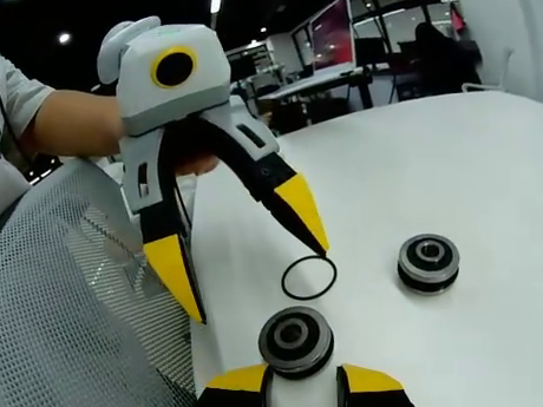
* **the spot at pixel (237,297) to the spot at pixel (214,72) depth separation (cm):** 4.4
* **depth of the spot at pixel (155,73) (cm):** 11.7
* **the spot at pixel (411,313) range from camera (cm):** 12.0
* **estimated depth of the spot at pixel (286,190) (cm):** 14.1
* **estimated 3D distance, the spot at pixel (286,190) to the spot at pixel (214,72) (cm):** 8.7
